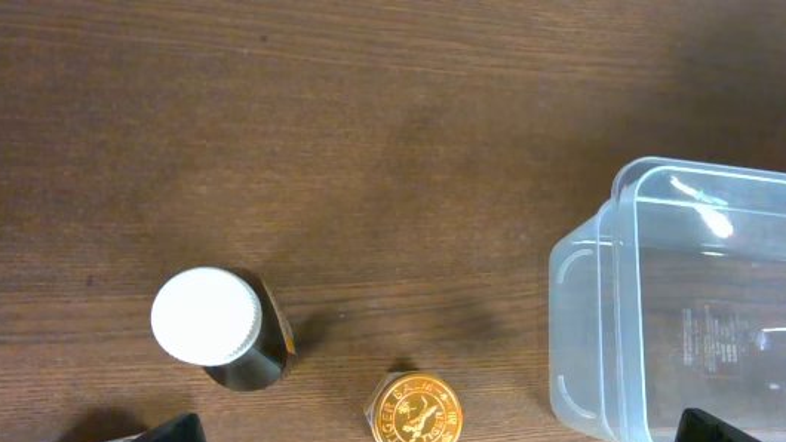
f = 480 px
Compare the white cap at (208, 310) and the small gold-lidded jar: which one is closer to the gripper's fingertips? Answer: white cap
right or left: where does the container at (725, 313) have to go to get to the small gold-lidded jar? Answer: left
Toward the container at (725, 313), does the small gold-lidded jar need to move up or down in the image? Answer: up
